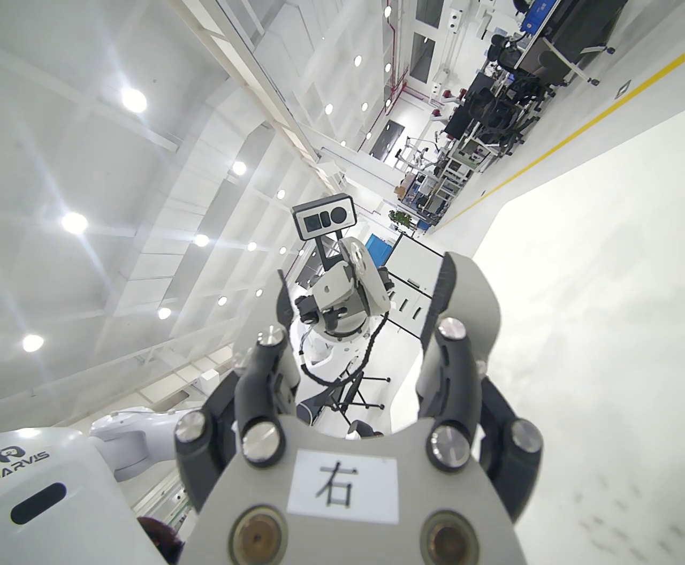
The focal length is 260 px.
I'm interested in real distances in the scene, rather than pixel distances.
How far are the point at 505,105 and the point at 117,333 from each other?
263.00 inches

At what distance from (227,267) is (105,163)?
8.687 ft

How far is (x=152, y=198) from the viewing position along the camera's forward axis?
316.4 centimetres

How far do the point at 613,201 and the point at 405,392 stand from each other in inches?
20.58

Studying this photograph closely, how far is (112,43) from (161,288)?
3017 millimetres

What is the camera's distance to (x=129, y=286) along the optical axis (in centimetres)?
335.0

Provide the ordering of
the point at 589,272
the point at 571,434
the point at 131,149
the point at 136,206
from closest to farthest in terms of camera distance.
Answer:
the point at 571,434, the point at 589,272, the point at 131,149, the point at 136,206

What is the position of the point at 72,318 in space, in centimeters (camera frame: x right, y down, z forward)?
(-334.5, 68.7, 291.0)

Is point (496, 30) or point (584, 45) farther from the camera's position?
point (496, 30)

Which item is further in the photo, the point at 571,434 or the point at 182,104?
the point at 182,104

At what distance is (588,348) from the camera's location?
0.675ft

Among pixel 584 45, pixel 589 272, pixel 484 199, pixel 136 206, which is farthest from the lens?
pixel 484 199

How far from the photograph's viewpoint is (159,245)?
343.9 cm

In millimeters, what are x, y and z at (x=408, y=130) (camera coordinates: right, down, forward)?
(1596, -3193, 6042)

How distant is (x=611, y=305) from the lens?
20.6cm

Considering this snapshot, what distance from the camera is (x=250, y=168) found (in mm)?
4389

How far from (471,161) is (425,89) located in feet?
8.516

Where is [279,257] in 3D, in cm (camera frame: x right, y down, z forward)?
(-150.3, -17.9, 627.9)

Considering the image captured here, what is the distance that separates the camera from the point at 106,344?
11.427ft

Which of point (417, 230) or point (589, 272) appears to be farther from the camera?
point (417, 230)

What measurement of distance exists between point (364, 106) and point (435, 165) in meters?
2.166

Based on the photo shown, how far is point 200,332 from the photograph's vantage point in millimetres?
5130

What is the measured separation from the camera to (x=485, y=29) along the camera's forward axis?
333.3 cm
